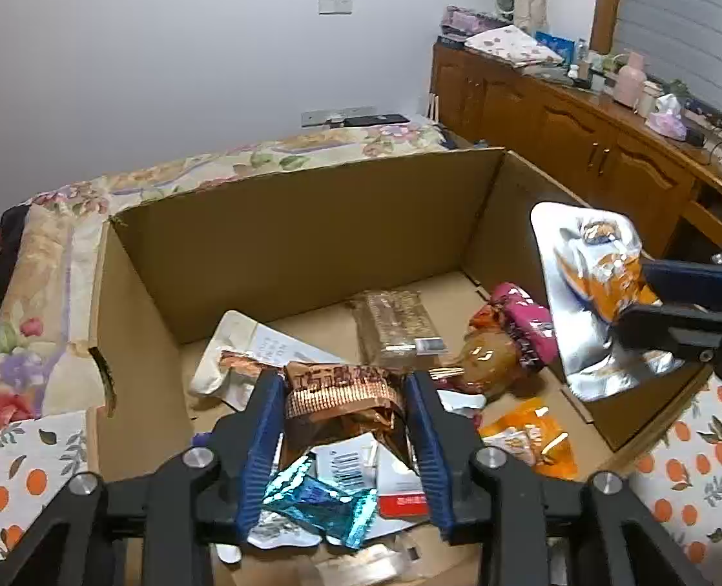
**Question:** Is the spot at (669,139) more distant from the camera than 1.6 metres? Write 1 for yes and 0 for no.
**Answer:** 0

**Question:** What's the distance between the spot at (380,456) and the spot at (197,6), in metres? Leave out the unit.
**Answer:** 1.862

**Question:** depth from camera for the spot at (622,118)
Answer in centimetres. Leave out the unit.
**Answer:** 110.9

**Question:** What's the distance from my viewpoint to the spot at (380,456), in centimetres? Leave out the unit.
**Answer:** 21.2

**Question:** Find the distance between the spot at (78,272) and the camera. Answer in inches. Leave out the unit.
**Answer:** 27.4

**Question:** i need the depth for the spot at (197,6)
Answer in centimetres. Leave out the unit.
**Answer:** 128.8

